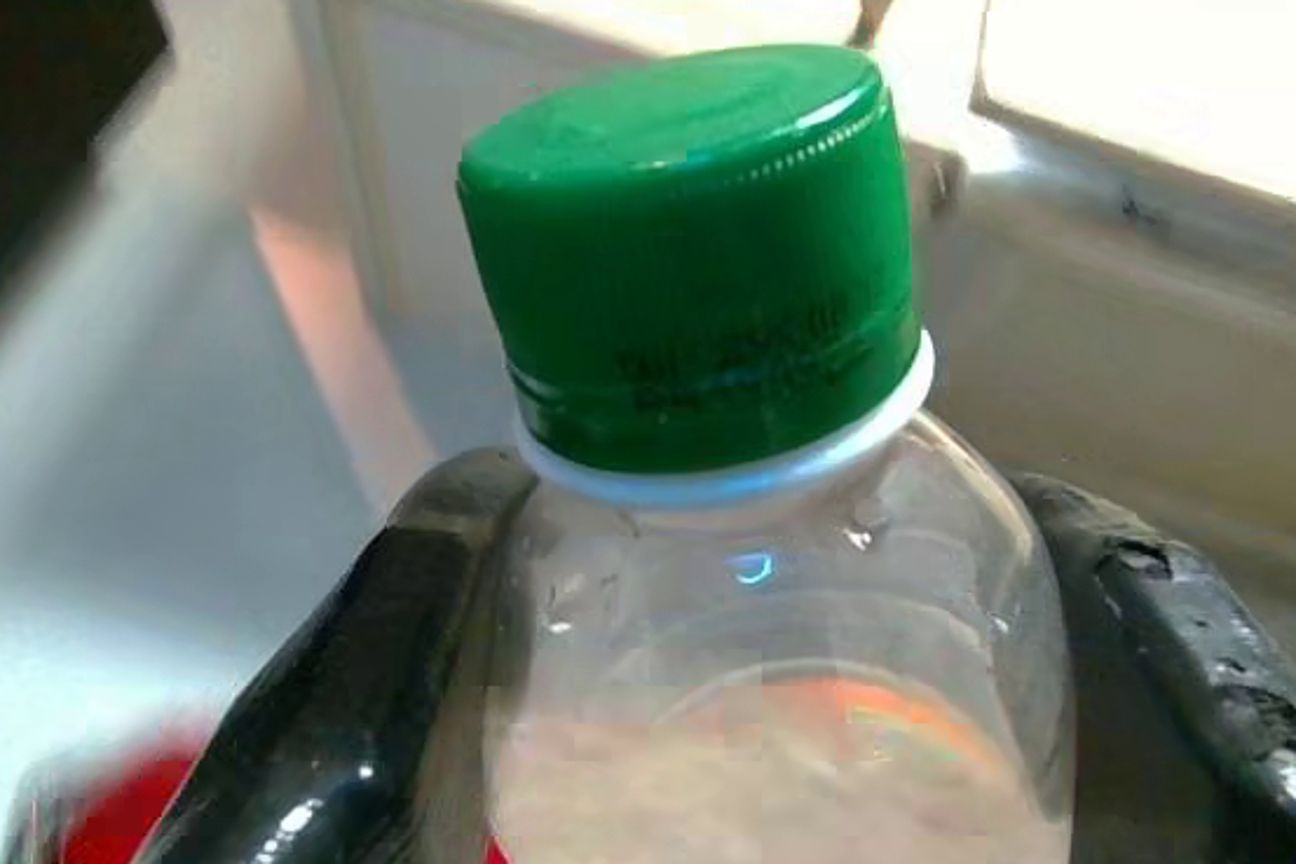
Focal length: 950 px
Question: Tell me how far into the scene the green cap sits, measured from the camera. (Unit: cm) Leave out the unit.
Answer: 5.8

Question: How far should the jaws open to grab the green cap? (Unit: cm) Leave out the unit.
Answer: 2.9

